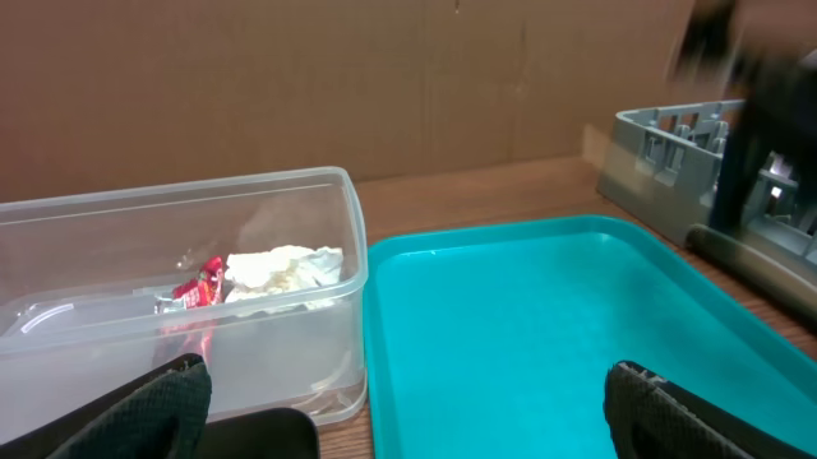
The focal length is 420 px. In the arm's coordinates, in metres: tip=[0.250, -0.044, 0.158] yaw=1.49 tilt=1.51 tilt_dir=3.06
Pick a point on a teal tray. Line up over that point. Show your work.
Teal tray: at (508, 306)
Going straight down, the gripper lands: below the picture
Error right in the picture ≈ 0.083 m
Error up in the picture ≈ 0.218 m
Picture right, in the arm's axes = (cos(yaw), sin(yaw)) = (cos(1.49), sin(1.49)) = (0.081, 0.997)
Picture up, in the arm's axes = (-sin(yaw), cos(yaw)) = (-0.997, 0.081)
Move = error right × picture right + error up × picture up = 0.083 × (0.081, 0.997) + 0.218 × (-0.997, 0.081) = (-0.211, 0.100) m
Target = tip + move = (0.250, -0.044) + (-0.211, 0.100) = (0.039, 0.056) m
Distance to move = √((-0.211)² + 0.100²) = 0.233 m
Lined up to begin with (within 0.02 m)? 0.233 ≥ 0.02, so no
